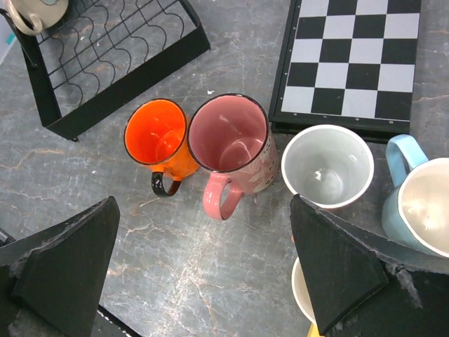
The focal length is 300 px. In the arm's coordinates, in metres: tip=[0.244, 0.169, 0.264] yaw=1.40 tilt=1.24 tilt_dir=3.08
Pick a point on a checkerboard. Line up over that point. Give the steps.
Checkerboard: pixel (352, 56)
Going straight down, the gripper lands at: (269, 245)
Offset right in the picture ≈ 0.123 m
Offset up in the picture ≈ 0.220 m
Picture right, in the arm's axes = (cos(yaw), sin(yaw)) = (cos(1.40), sin(1.40)) = (0.170, 0.985)
Picture up, in the arm's axes = (-sin(yaw), cos(yaw)) = (-0.985, 0.170)
Move = offset right · picture right + offset up · picture up = 0.123 · (0.170, 0.985) + 0.220 · (-0.985, 0.170) = (-0.196, 0.159) m
Goal = tip + move = (0.244, 0.169) + (-0.196, 0.159) = (0.048, 0.328) m
Length of the move = √((-0.196)² + 0.159²) = 0.252 m
Lined up before moving (within 0.02 m)? 0.252 ≥ 0.02, so no
